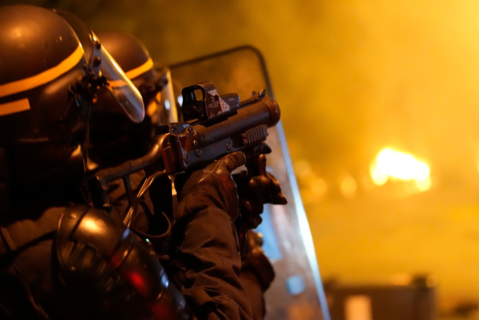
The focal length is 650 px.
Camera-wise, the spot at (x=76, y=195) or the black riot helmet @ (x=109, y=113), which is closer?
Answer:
The closer one is the spot at (x=76, y=195).
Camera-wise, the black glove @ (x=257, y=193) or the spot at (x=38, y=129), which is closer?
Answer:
The closer one is the spot at (x=38, y=129).
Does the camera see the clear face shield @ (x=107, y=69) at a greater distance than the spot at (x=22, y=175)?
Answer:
Yes.
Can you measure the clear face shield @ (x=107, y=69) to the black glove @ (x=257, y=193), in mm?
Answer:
My estimate is 348 mm.
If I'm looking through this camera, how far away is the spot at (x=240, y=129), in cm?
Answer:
Approximately 120.0 cm.
